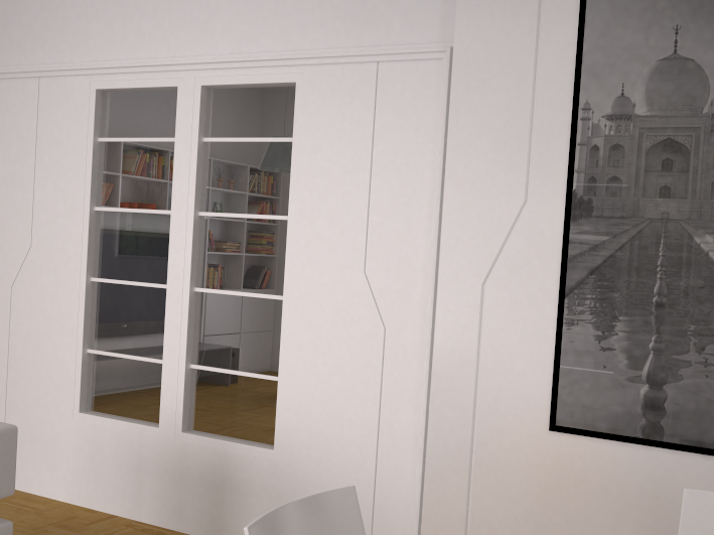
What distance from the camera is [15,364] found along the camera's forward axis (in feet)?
17.9

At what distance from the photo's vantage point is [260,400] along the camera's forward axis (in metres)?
4.60

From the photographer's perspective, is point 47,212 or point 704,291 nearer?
point 704,291

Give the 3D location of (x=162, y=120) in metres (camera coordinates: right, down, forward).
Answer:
(-1.06, -0.80, 4.96)

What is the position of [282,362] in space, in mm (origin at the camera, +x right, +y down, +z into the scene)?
(-371, 474, 4483)

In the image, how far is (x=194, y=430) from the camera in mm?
4818

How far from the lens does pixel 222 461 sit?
15.3 ft

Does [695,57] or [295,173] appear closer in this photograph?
[695,57]

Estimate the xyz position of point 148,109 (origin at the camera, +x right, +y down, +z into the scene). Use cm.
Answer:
(-114, -87, 502)

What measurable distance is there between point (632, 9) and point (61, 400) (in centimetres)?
376

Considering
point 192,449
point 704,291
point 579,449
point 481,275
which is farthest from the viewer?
point 192,449

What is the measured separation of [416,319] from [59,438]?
2.42m

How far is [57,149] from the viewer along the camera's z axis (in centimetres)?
530

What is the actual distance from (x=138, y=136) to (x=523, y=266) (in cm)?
245

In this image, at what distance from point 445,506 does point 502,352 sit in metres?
0.73

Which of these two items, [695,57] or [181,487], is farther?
[181,487]

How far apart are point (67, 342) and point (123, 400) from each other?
1.64 ft

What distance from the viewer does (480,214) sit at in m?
3.78

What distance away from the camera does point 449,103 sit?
4024 mm

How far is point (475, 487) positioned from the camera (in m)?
3.77

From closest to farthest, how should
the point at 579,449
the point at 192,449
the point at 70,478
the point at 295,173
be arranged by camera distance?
the point at 579,449 → the point at 295,173 → the point at 192,449 → the point at 70,478

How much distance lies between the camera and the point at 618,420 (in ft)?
11.3

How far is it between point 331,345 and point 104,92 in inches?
81.7
